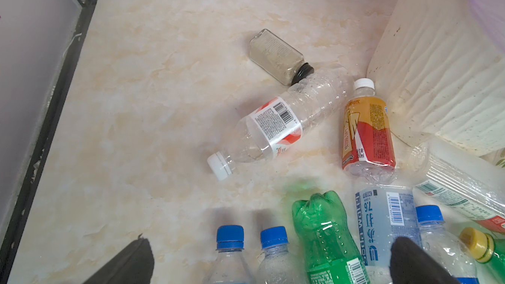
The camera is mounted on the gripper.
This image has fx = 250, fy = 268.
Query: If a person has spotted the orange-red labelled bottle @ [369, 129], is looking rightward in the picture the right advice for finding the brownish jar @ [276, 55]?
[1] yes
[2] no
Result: 2
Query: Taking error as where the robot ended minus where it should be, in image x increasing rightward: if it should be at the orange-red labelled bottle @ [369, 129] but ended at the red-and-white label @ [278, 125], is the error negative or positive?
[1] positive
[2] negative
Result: 2
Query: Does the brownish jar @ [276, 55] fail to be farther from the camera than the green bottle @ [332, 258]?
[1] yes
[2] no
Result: 2
